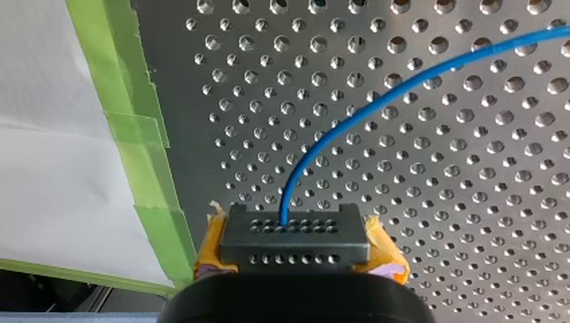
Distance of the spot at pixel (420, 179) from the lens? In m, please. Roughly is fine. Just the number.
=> 0.26
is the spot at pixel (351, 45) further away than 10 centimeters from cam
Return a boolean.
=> True
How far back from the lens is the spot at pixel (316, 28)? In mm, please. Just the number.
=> 212
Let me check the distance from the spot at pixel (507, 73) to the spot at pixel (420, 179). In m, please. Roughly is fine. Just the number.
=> 0.08
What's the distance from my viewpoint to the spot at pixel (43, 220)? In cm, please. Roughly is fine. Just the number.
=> 40
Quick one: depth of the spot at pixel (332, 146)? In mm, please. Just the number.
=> 259
